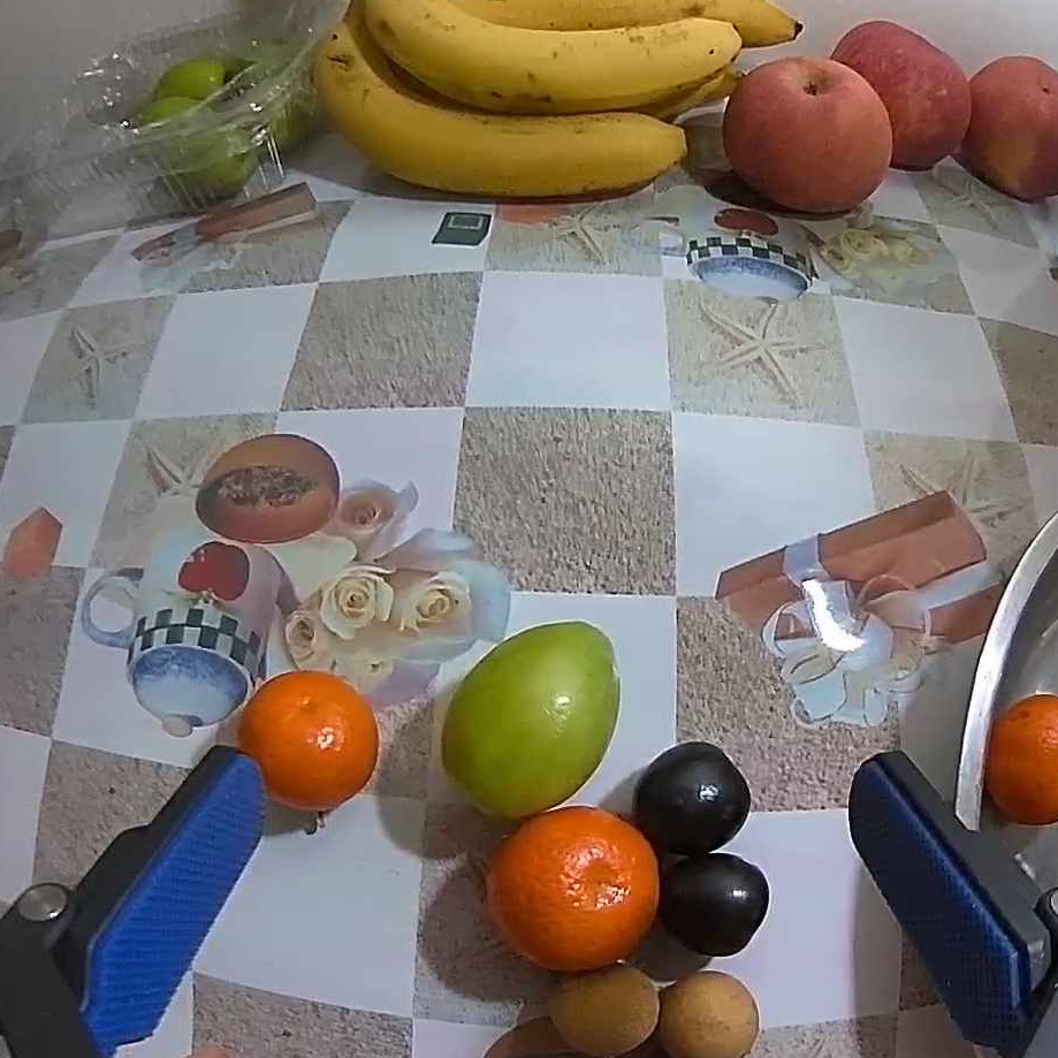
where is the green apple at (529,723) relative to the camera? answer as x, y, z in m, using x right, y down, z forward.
-0.005, 0.040, 0.156
